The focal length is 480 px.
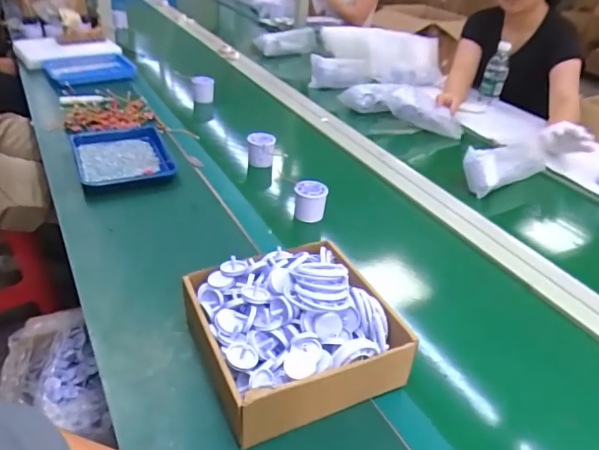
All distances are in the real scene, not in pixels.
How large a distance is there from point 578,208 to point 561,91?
39.3cm

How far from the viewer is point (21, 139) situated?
122.7 centimetres

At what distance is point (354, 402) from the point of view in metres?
0.504

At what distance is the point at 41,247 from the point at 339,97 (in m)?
0.941

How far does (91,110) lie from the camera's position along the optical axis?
100.4 cm

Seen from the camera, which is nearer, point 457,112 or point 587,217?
point 587,217

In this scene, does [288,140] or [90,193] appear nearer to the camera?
[90,193]

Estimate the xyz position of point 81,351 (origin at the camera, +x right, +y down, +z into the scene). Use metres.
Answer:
(-0.416, 0.241, 0.918)

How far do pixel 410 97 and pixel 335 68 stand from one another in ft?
1.030

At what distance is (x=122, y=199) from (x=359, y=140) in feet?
1.747

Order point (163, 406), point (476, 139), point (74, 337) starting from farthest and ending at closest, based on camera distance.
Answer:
point (476, 139)
point (74, 337)
point (163, 406)

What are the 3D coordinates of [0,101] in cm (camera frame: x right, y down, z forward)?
(-95.2, -39.3, 153.3)

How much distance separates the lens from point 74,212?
759 millimetres

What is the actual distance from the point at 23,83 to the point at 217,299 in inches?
38.01

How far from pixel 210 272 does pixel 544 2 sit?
1.145 m

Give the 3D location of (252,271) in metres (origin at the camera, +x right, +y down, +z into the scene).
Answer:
(-0.055, 0.054, 0.560)

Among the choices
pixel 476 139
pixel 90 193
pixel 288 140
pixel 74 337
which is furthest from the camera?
pixel 288 140

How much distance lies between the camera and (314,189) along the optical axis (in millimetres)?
795

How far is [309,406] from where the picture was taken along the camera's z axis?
475 millimetres

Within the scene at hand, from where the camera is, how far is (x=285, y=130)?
126.8 cm

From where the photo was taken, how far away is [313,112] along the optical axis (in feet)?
3.837

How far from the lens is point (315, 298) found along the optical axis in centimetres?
50.9

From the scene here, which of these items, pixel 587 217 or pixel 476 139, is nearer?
pixel 587 217
